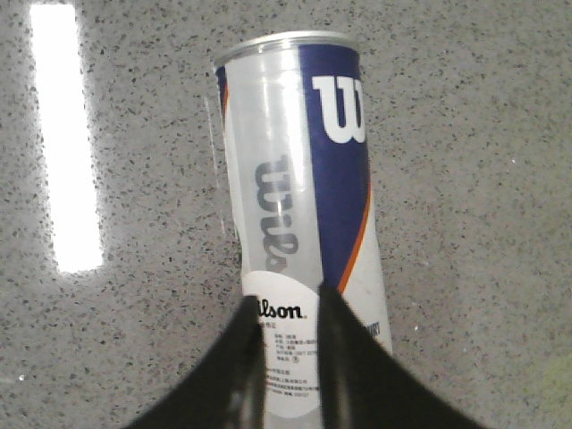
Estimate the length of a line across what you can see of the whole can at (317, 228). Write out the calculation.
Physical size ≈ 6.3 cm
Opposite edges: (239, 238), (374, 221)
Apparent size = √((374 - 239)² + (238 - 221)²) = 136 px
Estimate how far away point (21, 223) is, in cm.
22.9
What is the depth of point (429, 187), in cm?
29.0
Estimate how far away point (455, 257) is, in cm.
29.6
